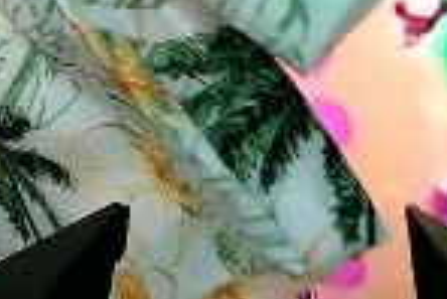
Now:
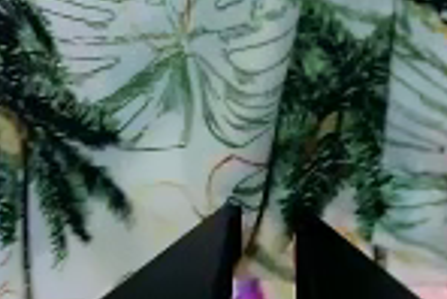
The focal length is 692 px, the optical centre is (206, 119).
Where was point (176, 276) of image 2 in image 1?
on the gripper
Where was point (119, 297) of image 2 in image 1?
on the gripper
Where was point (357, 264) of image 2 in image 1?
on the gripper
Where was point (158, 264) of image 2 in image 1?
on the gripper
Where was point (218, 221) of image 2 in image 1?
on the gripper
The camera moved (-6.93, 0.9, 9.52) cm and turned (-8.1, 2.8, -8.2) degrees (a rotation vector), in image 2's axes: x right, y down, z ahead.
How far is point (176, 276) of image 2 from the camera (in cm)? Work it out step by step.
In image 1: it moves with the camera, so can't triangulate
Depth by eye ~ 12.3 cm
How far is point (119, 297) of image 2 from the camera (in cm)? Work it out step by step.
In image 1: it moves with the camera, so can't triangulate
Depth by eye ~ 11.5 cm
